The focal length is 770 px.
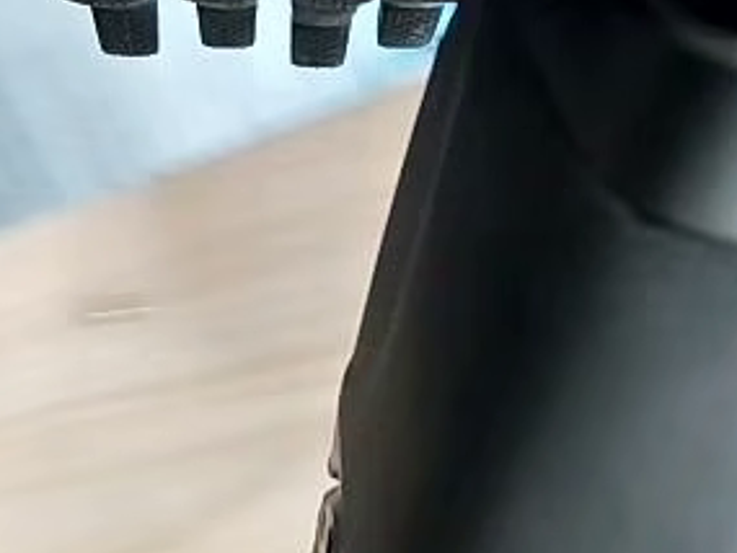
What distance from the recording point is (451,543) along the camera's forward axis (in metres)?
0.061

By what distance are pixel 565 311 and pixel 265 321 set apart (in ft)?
0.467

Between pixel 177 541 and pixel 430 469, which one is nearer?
pixel 430 469

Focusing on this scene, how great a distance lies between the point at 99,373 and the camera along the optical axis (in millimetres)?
201

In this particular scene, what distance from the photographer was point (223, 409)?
7.79 inches

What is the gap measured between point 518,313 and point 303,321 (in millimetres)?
136

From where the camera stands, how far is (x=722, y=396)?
0.052 metres

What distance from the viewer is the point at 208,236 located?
18.5 cm

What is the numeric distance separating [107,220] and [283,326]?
0.171 feet

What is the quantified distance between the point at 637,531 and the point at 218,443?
157 mm

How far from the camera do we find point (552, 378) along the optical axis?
0.054 meters

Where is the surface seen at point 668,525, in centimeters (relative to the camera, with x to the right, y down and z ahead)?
(2.0, 1.6, 5.7)

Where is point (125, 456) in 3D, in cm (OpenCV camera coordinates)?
(-6.5, 4.8, 20.7)

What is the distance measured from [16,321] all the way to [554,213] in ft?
0.610

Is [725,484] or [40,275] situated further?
[40,275]

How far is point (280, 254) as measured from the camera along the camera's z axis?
18.3cm

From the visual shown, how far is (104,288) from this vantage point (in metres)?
0.194

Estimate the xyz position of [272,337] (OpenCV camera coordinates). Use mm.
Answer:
(-24, 15, 190)

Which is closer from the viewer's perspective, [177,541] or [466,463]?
[466,463]

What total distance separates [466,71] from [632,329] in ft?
0.067

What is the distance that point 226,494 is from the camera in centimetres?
20.6
